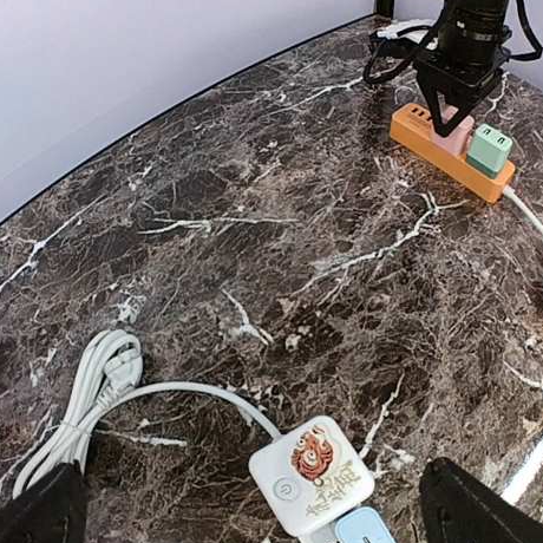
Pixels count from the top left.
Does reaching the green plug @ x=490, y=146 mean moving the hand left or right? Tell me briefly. Measured against the claw, the green plug @ x=490, y=146 lies right.
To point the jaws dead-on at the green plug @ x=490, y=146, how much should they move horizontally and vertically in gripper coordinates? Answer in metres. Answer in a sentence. Move the gripper 0.240 m to the right and 0.065 m up.
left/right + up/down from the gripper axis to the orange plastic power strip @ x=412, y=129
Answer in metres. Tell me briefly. It's 0.187 m to the right and 0.070 m up.
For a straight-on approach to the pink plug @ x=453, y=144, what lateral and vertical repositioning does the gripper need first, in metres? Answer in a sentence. In the plane normal to the approach direction, the tool must move to align with the pink plug @ x=453, y=144 by 0.220 m to the right and 0.060 m up.
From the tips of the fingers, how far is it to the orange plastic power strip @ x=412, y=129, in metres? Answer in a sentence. The gap between the jaw tips and the orange plastic power strip @ x=412, y=129 is about 0.447 m.
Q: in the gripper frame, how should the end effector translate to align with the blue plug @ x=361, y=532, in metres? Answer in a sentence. In the wrist camera view, aligning the jaws with the blue plug @ x=361, y=532 takes a move of 0.061 m to the right and 0.125 m down.
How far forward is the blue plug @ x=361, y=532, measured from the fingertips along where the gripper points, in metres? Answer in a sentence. Depth-wise, along the approach, the blue plug @ x=361, y=532 lies in front of the fingers by 0.054 m.
